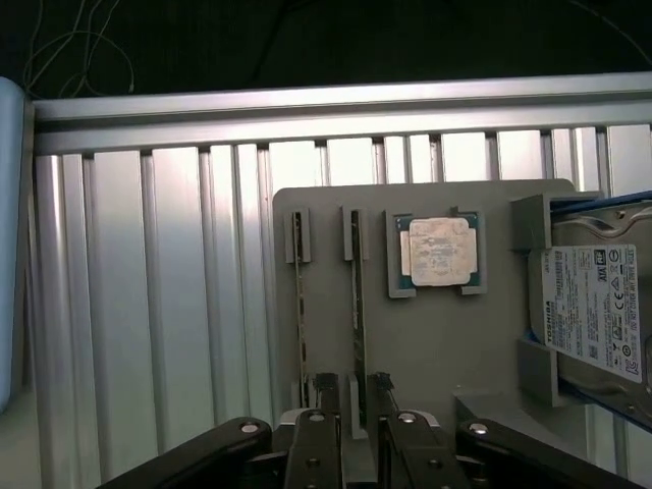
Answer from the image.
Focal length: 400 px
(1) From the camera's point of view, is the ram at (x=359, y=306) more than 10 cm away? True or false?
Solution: True.
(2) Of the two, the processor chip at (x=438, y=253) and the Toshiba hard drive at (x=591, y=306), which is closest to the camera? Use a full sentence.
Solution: Of the two, the processor chip at (x=438, y=253) and the Toshiba hard drive at (x=591, y=306), the one nearest the camera is the Toshiba hard drive.
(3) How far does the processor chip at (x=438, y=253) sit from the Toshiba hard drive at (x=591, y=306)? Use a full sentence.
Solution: Measured in 3D, the distance from the Toshiba hard drive at (x=591, y=306) to the processor chip at (x=438, y=253) is 8.7 cm.
